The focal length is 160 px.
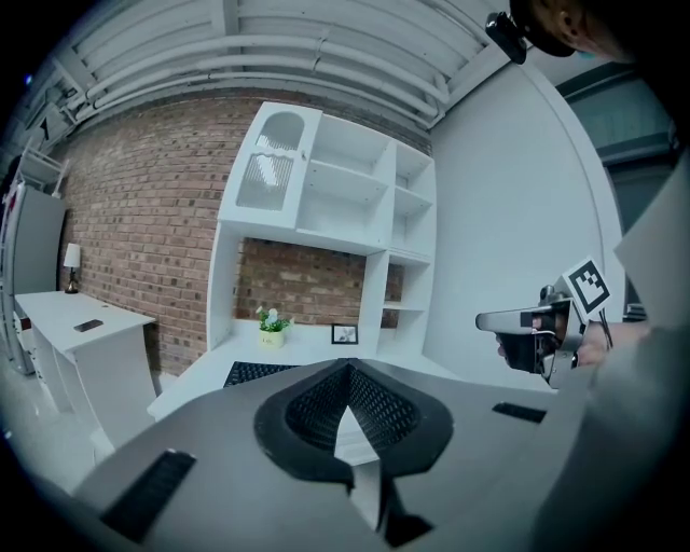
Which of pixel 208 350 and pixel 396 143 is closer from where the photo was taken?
pixel 208 350

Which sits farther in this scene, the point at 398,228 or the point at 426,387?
the point at 398,228

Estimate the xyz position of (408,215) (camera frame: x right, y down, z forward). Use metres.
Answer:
(0.408, -0.396, 0.978)

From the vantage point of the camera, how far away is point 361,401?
0.083 metres

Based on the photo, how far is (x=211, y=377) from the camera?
14.51 inches

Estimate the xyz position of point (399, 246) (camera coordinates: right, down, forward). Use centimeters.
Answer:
(34.8, -19.1, 100.3)

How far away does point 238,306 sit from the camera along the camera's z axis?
797 mm

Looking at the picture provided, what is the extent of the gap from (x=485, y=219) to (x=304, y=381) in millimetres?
1185

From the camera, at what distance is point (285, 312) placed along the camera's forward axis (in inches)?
34.37

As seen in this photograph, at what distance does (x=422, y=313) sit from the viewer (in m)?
0.793

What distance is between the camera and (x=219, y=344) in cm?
56.8

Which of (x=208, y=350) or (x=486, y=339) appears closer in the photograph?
(x=208, y=350)

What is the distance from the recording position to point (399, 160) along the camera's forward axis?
85.0cm

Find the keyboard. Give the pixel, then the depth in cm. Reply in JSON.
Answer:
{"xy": [251, 374], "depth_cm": 39.6}

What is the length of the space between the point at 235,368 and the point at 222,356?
0.157m

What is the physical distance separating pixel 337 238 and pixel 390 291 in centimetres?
59.2

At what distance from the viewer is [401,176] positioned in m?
1.001

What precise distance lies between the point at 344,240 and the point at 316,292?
0.392m
